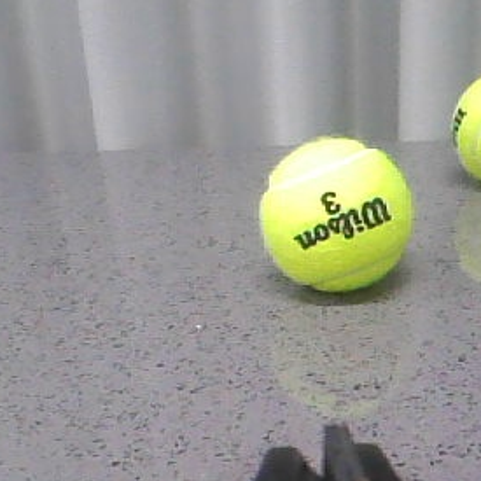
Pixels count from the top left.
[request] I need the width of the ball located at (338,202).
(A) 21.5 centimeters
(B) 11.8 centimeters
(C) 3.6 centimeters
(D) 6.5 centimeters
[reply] D
